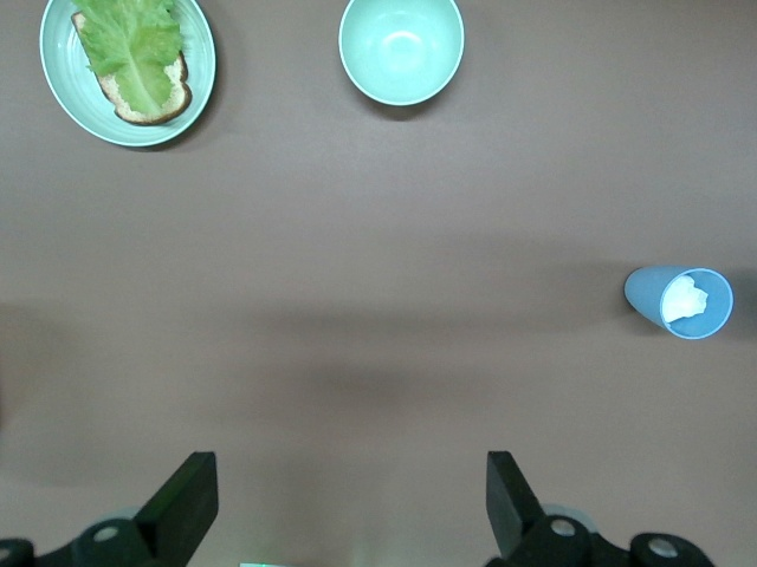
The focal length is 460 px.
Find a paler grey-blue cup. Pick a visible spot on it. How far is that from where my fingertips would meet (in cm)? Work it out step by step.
Where the fingertips would meet: pixel (353, 461), depth: about 16.4 cm
Paler grey-blue cup: pixel (647, 284), depth: about 53.3 cm
Forward = object depth - fingertip depth = 53.3 - 16.4 = 36.9 cm
Right of the fingertips: about 32.1 cm
Down from the fingertips: about -6.8 cm
Straight-line distance = sqrt(forward^2 + right^2 + down^2) = sqrt(36.9^2 + 32.1^2 + (-6.8)^2) = 49.4 cm
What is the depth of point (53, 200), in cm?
57.6
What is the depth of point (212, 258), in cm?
58.7
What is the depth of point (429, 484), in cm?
64.1
